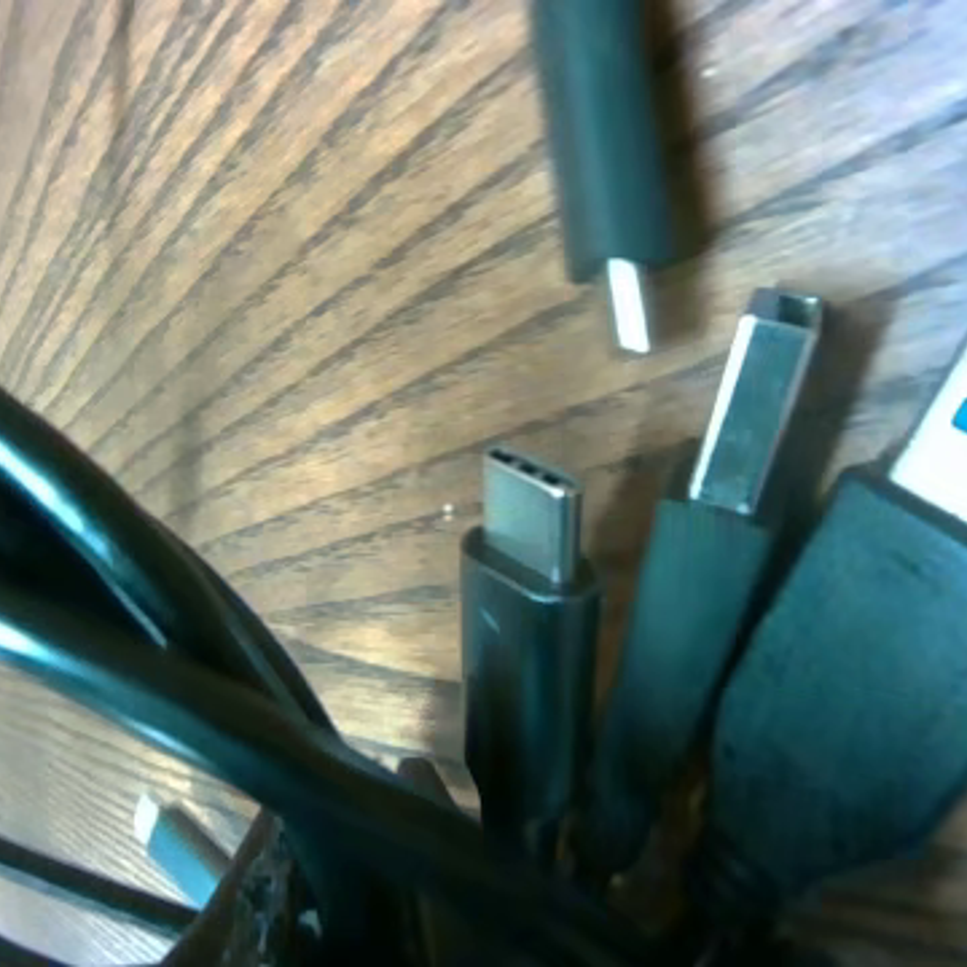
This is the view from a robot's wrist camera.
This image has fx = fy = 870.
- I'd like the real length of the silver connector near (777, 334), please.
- 1.6 centimeters
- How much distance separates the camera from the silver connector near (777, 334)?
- 6.1 centimeters
